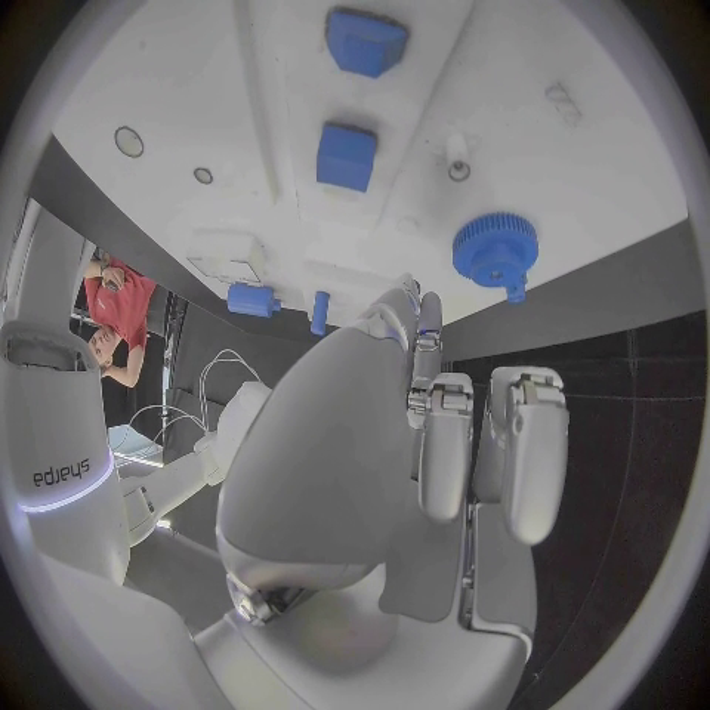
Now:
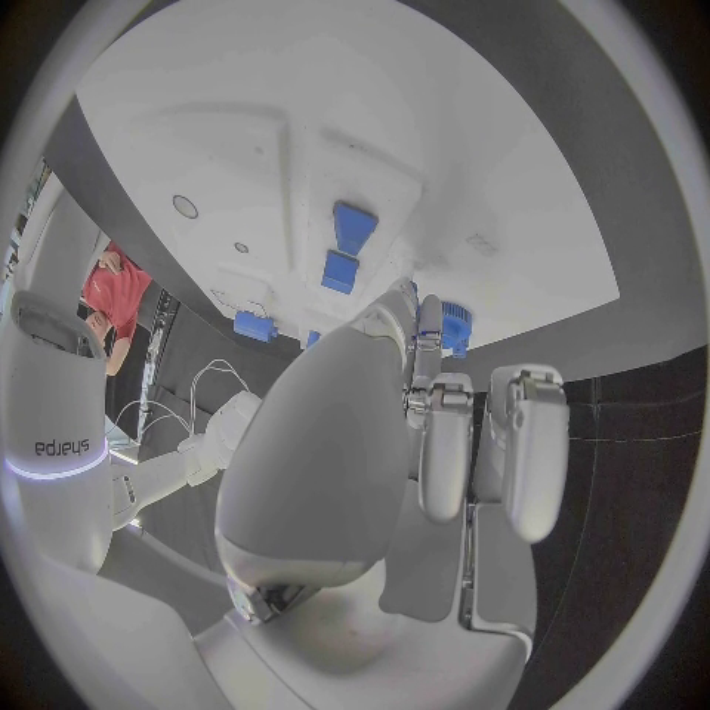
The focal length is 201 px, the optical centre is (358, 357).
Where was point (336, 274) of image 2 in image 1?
[343, 159]
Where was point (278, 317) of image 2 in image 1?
[278, 284]
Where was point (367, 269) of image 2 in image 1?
[392, 160]
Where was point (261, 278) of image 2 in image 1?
[244, 228]
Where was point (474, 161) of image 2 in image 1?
out of view
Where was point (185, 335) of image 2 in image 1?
[193, 332]
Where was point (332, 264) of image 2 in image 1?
[334, 146]
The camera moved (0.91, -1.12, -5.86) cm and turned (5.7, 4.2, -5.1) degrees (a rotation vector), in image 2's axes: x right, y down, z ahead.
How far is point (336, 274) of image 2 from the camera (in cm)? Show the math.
Match in image 1: (343, 159)
Lens distortion: too large to triangulate
Depth by eye: about 12.6 cm
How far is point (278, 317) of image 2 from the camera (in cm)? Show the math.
Match in image 1: (278, 284)
Lens distortion: too large to triangulate
Depth by eye: about 29.2 cm
